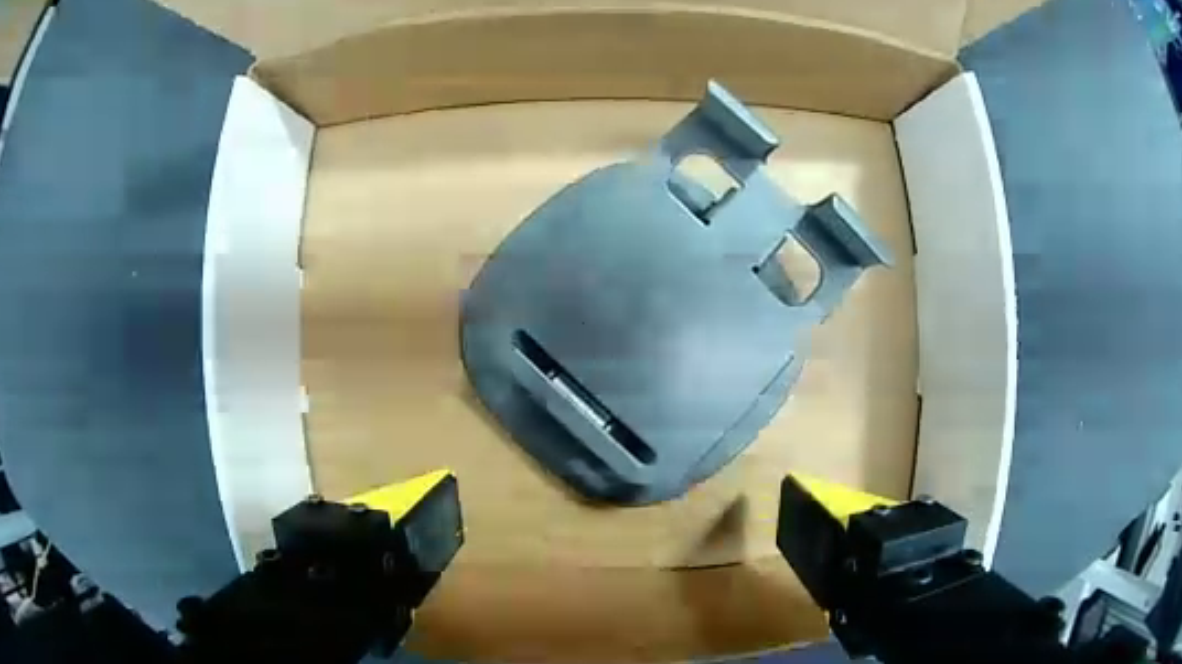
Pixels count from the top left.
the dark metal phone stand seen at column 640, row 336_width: 8.2 cm
